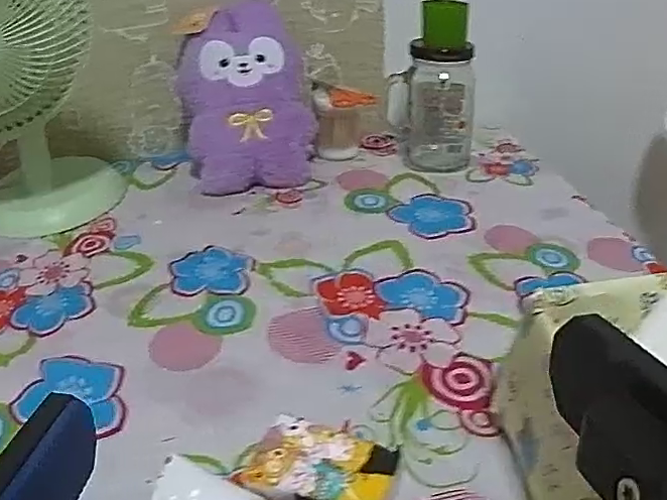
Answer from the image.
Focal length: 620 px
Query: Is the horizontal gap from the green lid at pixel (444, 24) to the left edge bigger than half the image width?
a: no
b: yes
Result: b
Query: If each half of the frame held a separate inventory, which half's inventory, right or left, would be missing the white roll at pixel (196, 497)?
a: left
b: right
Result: b
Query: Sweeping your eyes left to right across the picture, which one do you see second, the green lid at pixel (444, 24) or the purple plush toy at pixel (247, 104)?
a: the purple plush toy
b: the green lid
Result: b
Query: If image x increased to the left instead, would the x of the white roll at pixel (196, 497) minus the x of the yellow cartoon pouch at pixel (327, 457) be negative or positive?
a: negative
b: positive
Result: b
